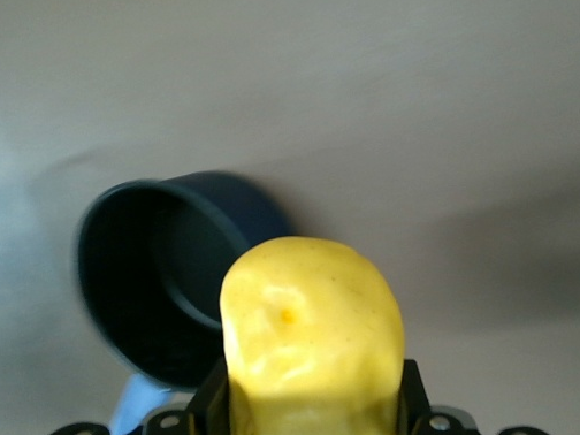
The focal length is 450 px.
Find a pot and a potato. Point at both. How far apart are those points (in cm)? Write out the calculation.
Pot: at (167, 275), depth ≈ 41.9 cm
Potato: at (311, 360), depth ≈ 13.1 cm
Offset in the image plane ≈ 16.1 cm
Depth offset = 41.9 - 13.1 = 28.8 cm
Straight-line distance = √(offset in the image plane² + depth offset²) = √(16.1² + 28.8²) = 33.0 cm
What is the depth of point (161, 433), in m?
0.11
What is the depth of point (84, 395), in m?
0.53
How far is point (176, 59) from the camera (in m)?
0.38
